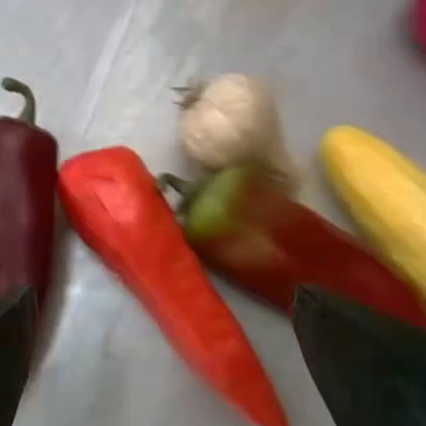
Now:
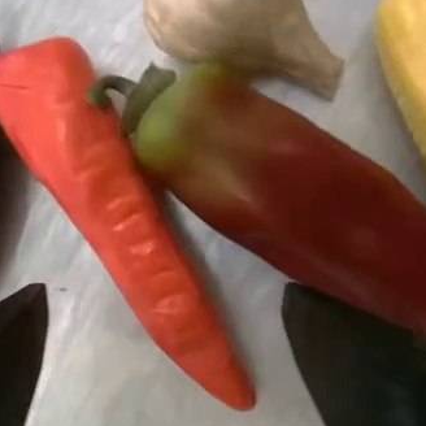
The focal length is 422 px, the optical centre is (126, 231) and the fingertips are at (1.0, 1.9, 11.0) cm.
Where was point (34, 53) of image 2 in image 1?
[107, 155]
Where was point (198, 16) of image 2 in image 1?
[231, 137]
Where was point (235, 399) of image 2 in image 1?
out of view
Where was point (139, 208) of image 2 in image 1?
[192, 269]
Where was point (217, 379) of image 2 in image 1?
[261, 409]
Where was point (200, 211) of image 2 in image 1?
[236, 270]
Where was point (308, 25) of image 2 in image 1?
[287, 151]
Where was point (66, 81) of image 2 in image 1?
[134, 175]
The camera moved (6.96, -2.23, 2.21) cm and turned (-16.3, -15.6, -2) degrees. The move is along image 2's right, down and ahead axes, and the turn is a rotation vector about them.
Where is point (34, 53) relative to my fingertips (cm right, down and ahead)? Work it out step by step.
Match in image 1: (107, 155)
Lens distortion: small
Corrected for the turn = (107, 155) rotated by (16.3, 15.6, 2) degrees = (234, 17)
Shift in x = 234 − 34 = 200 px
Pixels from centre = 234 − 126 = 108 px
Depth = (focal length × move right − pixels from centre × move ahead) / shift = (422 × 6.96 − 108 × 2.21) / 200 = (2937.12 − 238.68) / 200 = 2698.44 / 200 = 13.5 cm
Right of the camera = (x − centre x) × depth / focal length = (34 − 126) × 13.5 / 422 = -2.9 cm
Down from the camera = (y − centre y) × depth / focal length = (53 − 231) × 13.5 / 422 = -5.7 cm
From the fingertips = (right, down, depth) − fingertips = (-2.9, -5.7, 13.5) − (1.0, 1.9, 11.0) = (-3.9, -7.6, 2.5) cm
If I closed now, would that point be between the fingertips? no
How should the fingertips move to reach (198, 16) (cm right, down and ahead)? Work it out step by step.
Match in image 1: (231, 137)
Lens distortion: small
Corrected for the turn = (231, 137) rotated by (16.3, 15.6, 2) degrees = (396, -17)
Shift in x = 396 − 198 = 198 px
Pixels from centre = 396 − 126 = 270 px
Depth = (focal length × move right − pixels from centre × move ahead) / shift = (422 × 6.96 − 270 × 2.21) / 198 = (2937.12 − 596.7) / 198 = 2340.42 / 198 = 11.8 cm
Right of the camera = (x − centre x) × depth / focal length = (198 − 126) × 11.8 / 422 = 2.0 cm
Down from the camera = (y − centre y) × depth / focal length = (16 − 231) × 11.8 / 422 = -6.0 cm
From the fingertips = (right, down, depth) − fingertips = (2.0, -6.0, 11.8) − (1.0, 1.9, 11.0) = (1.0, -7.9, 0.8) cm
If I closed now, would that point be between the fingertips? no
